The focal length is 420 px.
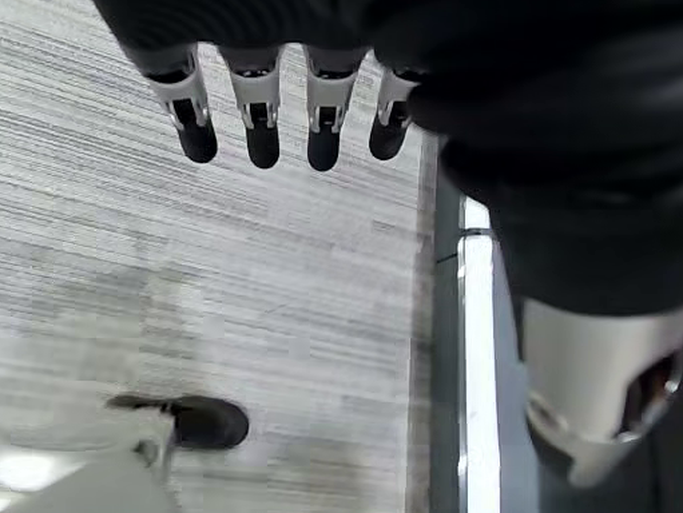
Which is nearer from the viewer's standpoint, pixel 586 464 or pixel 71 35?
pixel 586 464

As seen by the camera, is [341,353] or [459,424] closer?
[459,424]

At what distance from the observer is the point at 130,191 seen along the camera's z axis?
22.80 inches

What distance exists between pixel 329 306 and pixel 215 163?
11.27 inches

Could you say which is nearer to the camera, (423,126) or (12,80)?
(423,126)

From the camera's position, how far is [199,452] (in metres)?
0.530

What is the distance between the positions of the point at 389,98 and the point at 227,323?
507mm

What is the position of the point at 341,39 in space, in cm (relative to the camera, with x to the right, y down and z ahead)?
(0.0, -4.2, 8.0)

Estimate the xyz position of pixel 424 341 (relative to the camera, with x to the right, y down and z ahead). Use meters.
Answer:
(0.137, 0.141, 0.705)

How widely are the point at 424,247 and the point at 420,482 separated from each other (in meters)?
0.378

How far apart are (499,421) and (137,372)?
1.528ft

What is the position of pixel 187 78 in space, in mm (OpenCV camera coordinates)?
(-48, -56, 128)

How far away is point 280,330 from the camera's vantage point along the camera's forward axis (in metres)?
0.612

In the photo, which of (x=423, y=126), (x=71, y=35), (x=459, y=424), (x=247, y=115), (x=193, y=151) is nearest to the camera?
(x=423, y=126)

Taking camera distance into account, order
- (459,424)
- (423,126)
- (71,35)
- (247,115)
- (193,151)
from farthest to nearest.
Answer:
(71,35), (459,424), (193,151), (247,115), (423,126)

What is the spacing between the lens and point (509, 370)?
0.566 metres

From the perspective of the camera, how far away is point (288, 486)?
0.561 metres

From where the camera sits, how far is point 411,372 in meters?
0.680

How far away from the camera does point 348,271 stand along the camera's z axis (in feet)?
2.243

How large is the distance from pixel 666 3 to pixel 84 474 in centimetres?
24.6

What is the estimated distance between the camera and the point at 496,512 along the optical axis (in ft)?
1.652

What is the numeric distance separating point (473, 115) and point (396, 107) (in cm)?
9.4

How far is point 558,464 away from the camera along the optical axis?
0.226 feet
